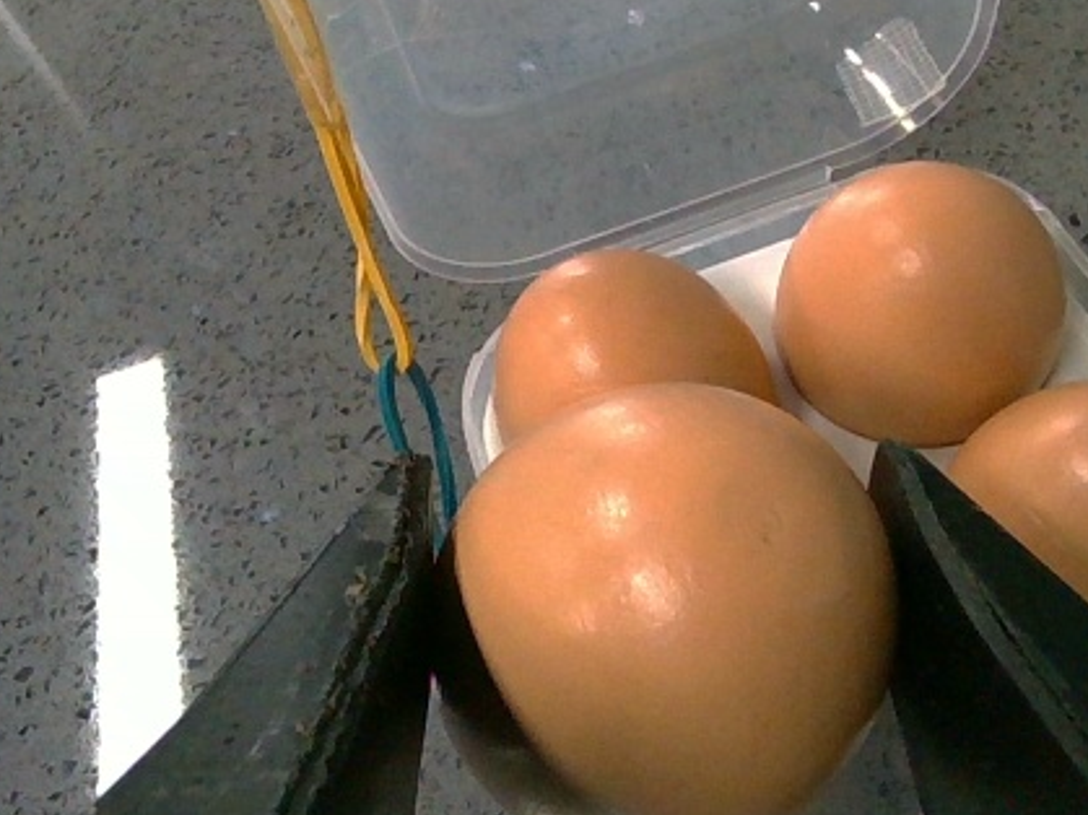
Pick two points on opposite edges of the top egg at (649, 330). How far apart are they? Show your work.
Physical span: about 3.6 cm
Edge pixels: (496, 355), (737, 317)
Span in the image = sqrt((737 - 496)^2 + (355 - 317)^2) = 244 px
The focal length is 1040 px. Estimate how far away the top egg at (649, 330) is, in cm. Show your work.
Distance = focal length * physical span / span in the image = 1040 * 3.6 / 244 = 15.3 cm
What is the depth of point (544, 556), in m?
0.083
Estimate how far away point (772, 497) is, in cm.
8.4
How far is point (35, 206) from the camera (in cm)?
28.4
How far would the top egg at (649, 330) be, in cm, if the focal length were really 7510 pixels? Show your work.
Distance = focal length * physical span / span in the image = 7510 * 3.6 / 244 = 110.8 cm
